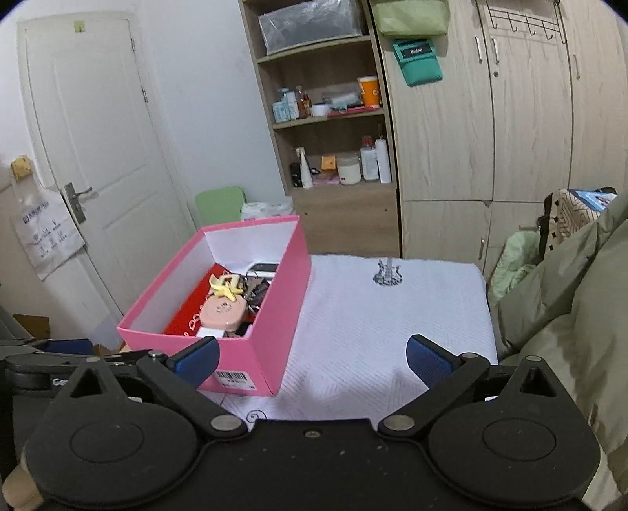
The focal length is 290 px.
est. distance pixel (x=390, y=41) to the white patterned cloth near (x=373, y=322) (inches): 36.9
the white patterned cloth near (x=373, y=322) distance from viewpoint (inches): 16.4
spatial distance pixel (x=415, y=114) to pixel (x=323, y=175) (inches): 20.7
